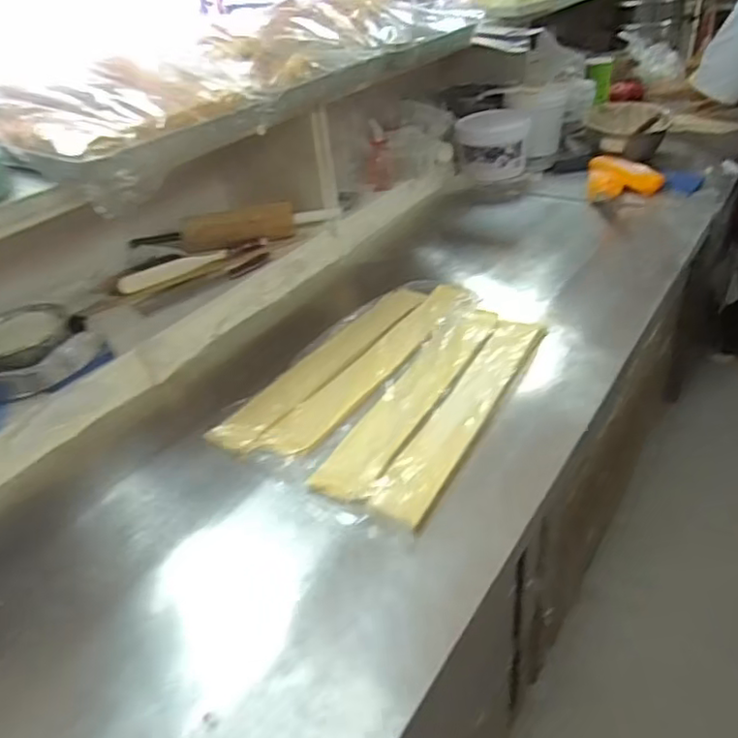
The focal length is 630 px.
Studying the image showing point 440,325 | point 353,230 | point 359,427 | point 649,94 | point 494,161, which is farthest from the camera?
point 649,94

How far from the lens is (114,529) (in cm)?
95.6

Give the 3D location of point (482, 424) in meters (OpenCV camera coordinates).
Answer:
(0.187, 0.092, 1.028)

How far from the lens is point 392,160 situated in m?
1.803

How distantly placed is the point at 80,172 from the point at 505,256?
101.7 centimetres

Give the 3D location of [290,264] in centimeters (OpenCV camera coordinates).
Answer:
(-20.1, -26.5, 159.1)

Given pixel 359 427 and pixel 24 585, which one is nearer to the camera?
pixel 24 585

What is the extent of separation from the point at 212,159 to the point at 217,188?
7.9 centimetres

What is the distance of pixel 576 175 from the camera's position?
1972 mm

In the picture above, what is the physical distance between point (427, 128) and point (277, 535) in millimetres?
1556

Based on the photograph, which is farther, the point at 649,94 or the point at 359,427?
the point at 649,94

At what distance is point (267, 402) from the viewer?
1.121 metres

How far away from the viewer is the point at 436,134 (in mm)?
2000

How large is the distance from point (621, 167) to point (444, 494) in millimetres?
1303

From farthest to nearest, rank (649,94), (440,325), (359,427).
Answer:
(649,94)
(440,325)
(359,427)

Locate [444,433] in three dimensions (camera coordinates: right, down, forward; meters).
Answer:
(0.122, 0.105, 1.019)

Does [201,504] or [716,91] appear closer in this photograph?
[201,504]

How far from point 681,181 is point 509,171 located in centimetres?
66.1

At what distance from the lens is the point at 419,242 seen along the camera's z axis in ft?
6.094

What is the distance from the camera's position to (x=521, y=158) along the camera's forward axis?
1918mm

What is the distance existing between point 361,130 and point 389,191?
0.186 m

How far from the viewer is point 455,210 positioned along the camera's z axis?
1.984 m

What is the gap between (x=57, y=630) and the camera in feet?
2.693
